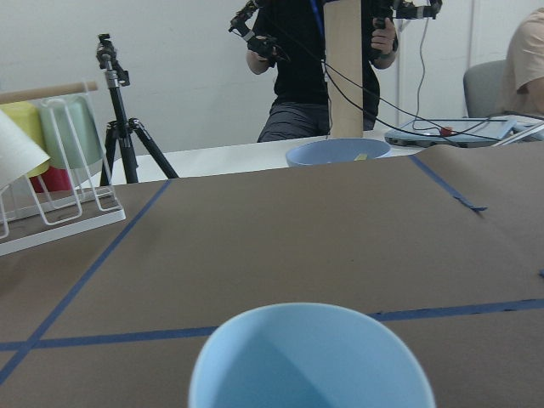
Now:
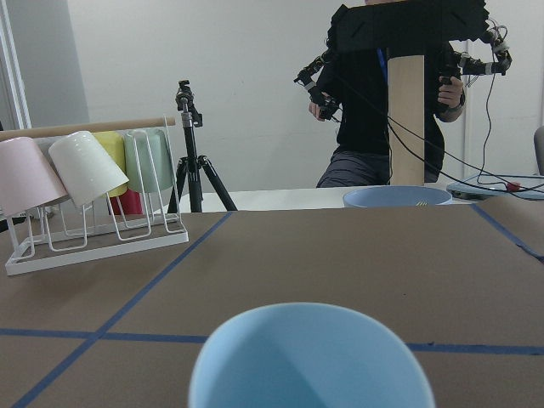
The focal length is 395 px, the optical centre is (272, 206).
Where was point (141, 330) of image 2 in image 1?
[80, 329]
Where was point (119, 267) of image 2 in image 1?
[49, 256]
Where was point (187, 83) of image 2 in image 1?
[108, 37]
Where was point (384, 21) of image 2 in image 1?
out of view
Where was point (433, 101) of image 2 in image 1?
[367, 47]
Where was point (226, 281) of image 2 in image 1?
[170, 263]
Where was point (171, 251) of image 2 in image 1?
[107, 232]
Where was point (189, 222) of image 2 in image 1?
[125, 196]
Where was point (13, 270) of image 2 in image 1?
out of view
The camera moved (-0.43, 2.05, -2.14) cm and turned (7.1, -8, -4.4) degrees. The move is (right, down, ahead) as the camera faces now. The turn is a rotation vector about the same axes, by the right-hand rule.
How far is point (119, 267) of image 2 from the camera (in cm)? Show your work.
Match in image 1: (49, 256)
Lens distortion: small
With the camera's turn undone = (49, 256) rotated by (-7.1, 8, 4.4) degrees = (108, 287)
Parallax in y = 287 − 267 = 20 px
Pixels from centre = 287 − 206 = 81 px
Depth = (focal length × move down − pixels from centre × move ahead) ÷ parallax = (395 × 2.05 − 81 × (-2.14)) ÷ 20 = (809.75 − (-173.34)) ÷ 20 = 983.09 ÷ 20 = 49.2 cm
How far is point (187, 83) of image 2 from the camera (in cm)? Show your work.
Match in image 1: (108, 37)
Lens distortion: small
With the camera's turn undone = (108, 37) rotated by (-7.1, 8, 4.4) degrees = (185, 89)
Parallax in y = 89 − 83 = 6 px, too small to triangulate
Estimated depth ≈ 84.9 cm
